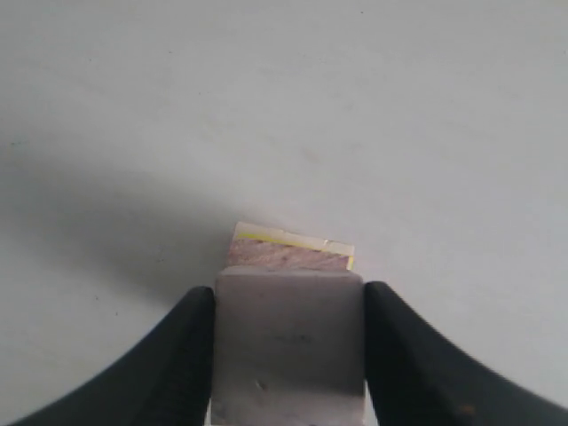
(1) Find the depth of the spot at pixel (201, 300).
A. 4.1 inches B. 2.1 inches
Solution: A. 4.1 inches
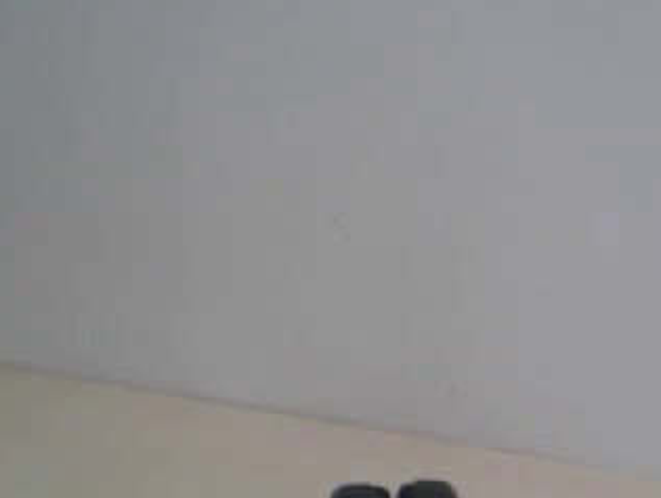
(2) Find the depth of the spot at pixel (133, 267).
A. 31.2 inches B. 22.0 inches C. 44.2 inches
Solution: A. 31.2 inches
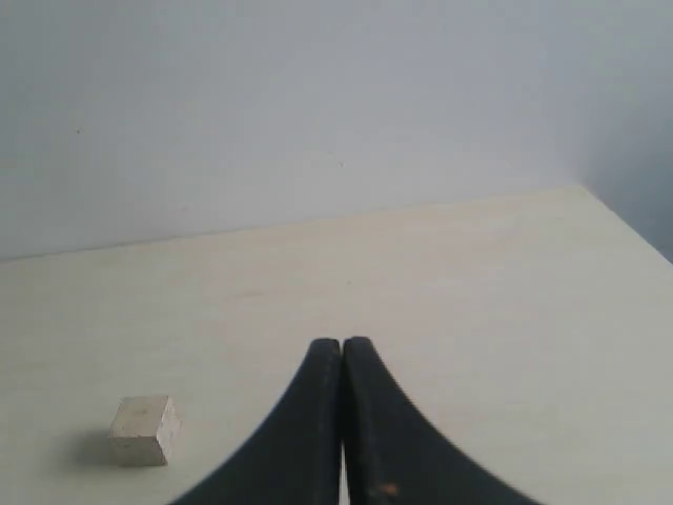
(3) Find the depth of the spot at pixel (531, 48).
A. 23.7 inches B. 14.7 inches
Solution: A. 23.7 inches
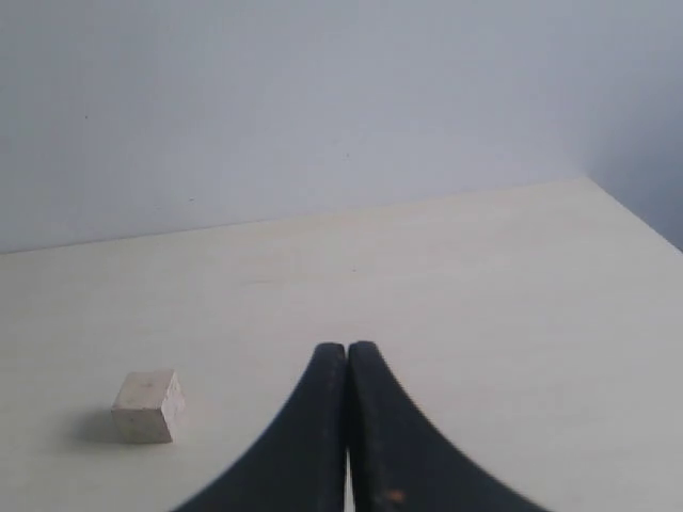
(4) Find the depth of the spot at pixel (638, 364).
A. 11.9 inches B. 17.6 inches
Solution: B. 17.6 inches
